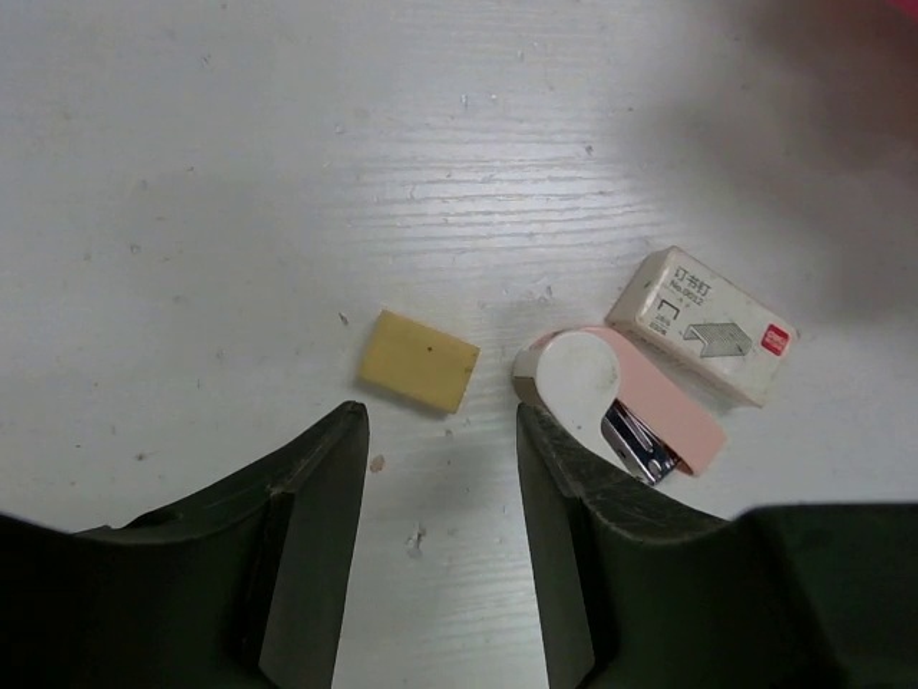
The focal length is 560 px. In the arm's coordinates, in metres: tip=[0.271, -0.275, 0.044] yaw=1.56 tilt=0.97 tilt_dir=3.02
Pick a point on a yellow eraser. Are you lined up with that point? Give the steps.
Yellow eraser: at (425, 365)
Going straight down, the gripper lands at: (432, 411)
Gap right in the picture ≈ -0.002 m
Gap up in the picture ≈ 0.014 m
Picture right, in the arm's axes = (cos(yaw), sin(yaw)) = (cos(1.56), sin(1.56)) = (0.011, 1.000)
Picture up, in the arm's axes = (-sin(yaw), cos(yaw)) = (-1.000, 0.011)
Move = gap right · picture right + gap up · picture up = -0.002 · (0.011, 1.000) + 0.014 · (-1.000, 0.011) = (-0.014, -0.002) m
New position = tip + move = (0.271, -0.275) + (-0.014, -0.002) = (0.257, -0.277) m
Length of the move = √((-0.014)² + (-0.002)²) = 0.014 m
Lined up (within 0.02 m)? 0.014 < 0.02, so yes
